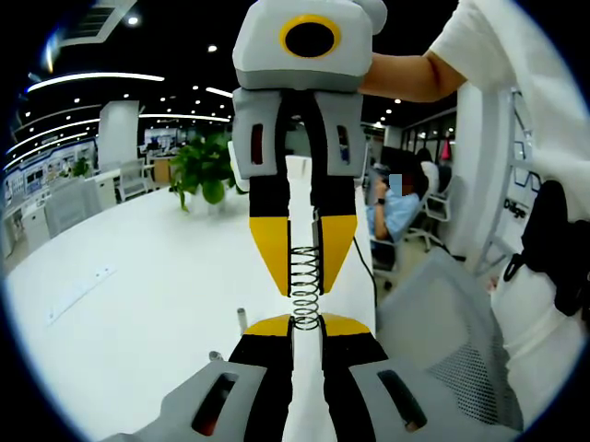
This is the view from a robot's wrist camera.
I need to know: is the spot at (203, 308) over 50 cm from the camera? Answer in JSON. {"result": false}
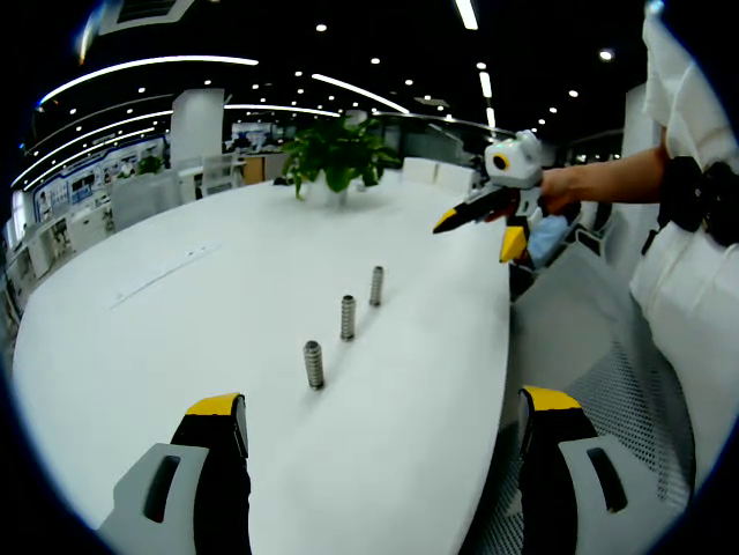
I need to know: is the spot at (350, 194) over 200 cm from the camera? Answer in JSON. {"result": false}
